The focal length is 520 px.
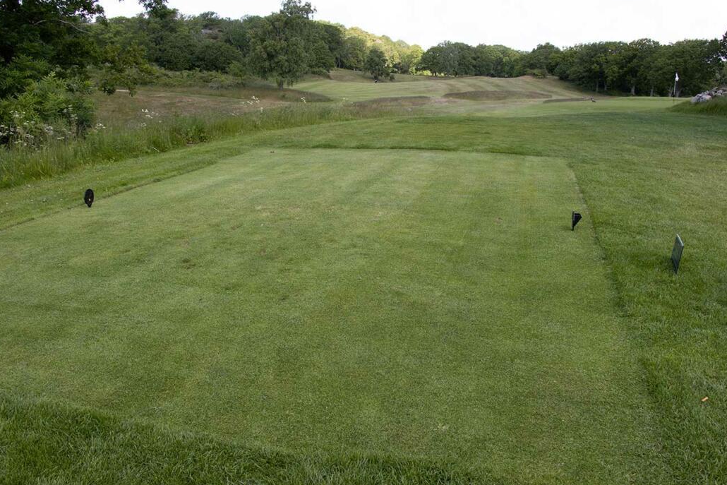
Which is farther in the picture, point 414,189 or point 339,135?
point 339,135

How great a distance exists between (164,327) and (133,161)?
7.04 m

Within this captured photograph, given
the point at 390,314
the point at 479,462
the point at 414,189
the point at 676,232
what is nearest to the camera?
the point at 479,462

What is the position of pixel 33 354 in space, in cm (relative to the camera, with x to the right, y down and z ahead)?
(-175, 60, 279)

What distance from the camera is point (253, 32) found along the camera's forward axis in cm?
4822

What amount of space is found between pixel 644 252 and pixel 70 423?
417 cm

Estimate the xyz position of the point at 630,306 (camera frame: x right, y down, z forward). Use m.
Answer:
(1.69, 0.40, 3.24)

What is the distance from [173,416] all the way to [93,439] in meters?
0.31

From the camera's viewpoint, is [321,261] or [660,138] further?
[660,138]

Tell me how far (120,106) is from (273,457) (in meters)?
31.4

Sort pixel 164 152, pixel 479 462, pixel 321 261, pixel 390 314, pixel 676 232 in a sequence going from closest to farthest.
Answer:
pixel 479 462 < pixel 390 314 < pixel 321 261 < pixel 676 232 < pixel 164 152

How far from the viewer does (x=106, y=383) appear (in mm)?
2530

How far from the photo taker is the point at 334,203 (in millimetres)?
5698

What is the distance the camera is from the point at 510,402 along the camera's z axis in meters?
2.32

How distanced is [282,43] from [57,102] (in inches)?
1459

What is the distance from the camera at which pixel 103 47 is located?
1836 centimetres

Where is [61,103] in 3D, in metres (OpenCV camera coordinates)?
(-7.15, -3.30, 12.37)

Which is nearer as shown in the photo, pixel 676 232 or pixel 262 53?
pixel 676 232

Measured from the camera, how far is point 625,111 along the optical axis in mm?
20835

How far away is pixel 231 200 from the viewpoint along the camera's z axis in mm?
5951

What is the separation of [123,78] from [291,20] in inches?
1318

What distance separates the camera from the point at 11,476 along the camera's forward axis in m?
2.01

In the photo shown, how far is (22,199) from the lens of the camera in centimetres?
655
